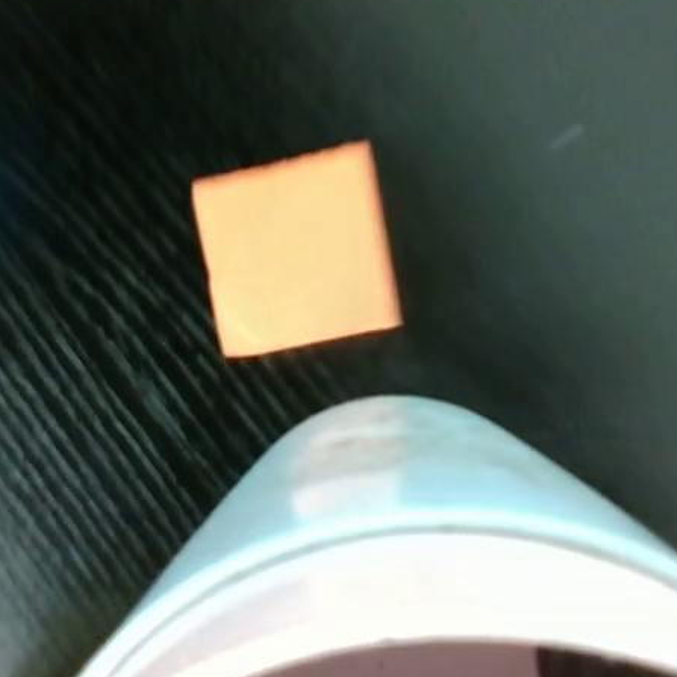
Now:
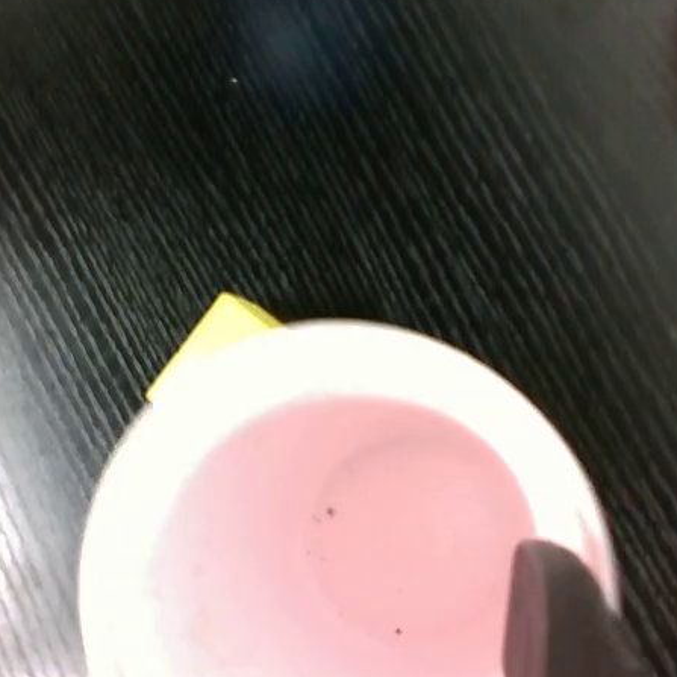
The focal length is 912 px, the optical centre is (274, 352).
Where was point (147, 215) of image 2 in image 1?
out of view
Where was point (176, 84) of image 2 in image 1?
out of view
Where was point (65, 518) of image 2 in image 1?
out of view
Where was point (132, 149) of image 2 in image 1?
out of view
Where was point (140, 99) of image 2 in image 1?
out of view
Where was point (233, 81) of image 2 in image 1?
out of view
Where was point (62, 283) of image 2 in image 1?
out of view
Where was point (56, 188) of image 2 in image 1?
out of view
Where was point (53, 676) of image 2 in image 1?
out of view
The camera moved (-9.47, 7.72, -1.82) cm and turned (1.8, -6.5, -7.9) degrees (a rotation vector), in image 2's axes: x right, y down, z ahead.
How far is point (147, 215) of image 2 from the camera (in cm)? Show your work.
Match in image 1: out of view, so can't triangulate
Depth ≈ 30.8 cm
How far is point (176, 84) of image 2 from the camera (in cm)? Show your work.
Match in image 1: out of view, so can't triangulate
Depth ≈ 30.9 cm
